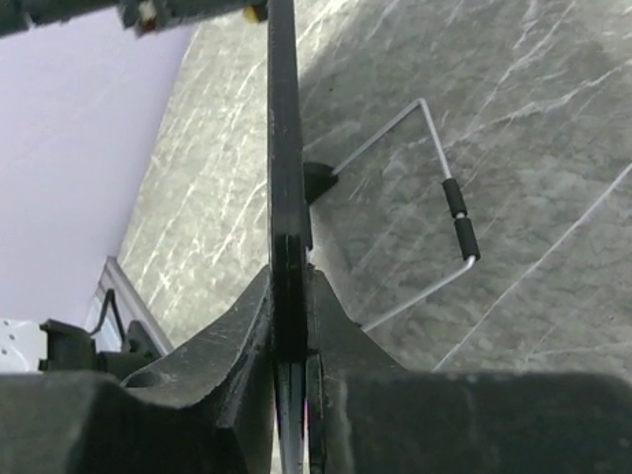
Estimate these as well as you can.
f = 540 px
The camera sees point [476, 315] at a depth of 0.33 metres.
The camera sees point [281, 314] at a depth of 0.11 metres.
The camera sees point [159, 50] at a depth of 0.81 metres.
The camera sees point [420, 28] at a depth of 0.42 metres.
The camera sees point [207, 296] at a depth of 0.60 metres.
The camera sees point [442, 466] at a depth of 0.03 metres.
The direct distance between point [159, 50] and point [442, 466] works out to 0.87 metres.
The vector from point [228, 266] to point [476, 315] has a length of 0.31 metres.
